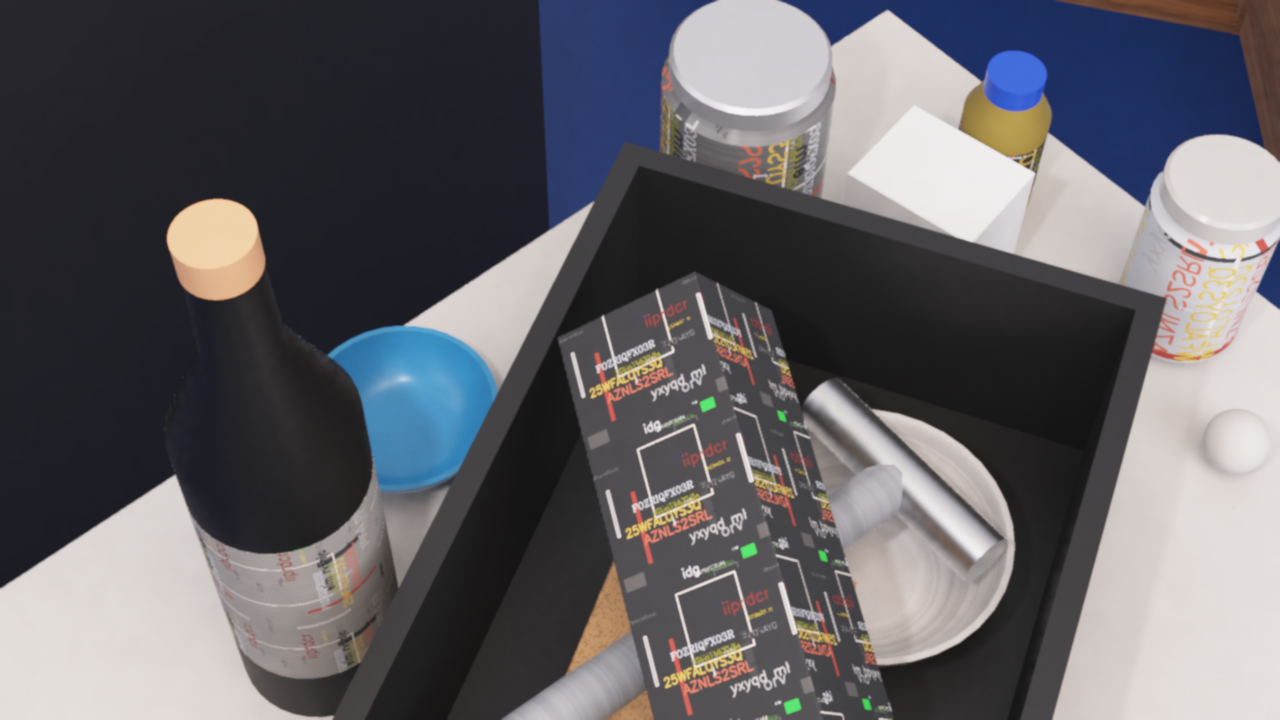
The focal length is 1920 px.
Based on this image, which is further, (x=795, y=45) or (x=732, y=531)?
(x=795, y=45)

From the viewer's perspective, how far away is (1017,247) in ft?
3.38

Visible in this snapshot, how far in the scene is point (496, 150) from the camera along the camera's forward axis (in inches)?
62.91

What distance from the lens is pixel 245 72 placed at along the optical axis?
132.9 centimetres

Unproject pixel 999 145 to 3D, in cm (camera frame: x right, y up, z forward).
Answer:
(18.5, 11.0, 98.7)

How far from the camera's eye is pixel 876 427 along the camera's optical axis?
88.0 cm

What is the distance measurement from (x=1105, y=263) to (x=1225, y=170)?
0.395ft

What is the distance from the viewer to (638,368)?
77.0cm

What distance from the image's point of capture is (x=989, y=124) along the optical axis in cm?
98.4

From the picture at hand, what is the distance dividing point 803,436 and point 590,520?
0.17 meters

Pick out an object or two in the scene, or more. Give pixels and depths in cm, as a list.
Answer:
- jar [1206,242]: 90.9 cm

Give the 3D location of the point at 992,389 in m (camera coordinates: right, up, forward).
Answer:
(0.173, -0.014, 0.940)

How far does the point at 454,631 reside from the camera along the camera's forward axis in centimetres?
83.2

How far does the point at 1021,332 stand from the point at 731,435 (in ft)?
0.71

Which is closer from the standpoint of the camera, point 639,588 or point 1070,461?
point 639,588

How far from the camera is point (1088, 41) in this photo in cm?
208.4

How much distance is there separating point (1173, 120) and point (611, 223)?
4.217 feet

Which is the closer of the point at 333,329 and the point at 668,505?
the point at 668,505
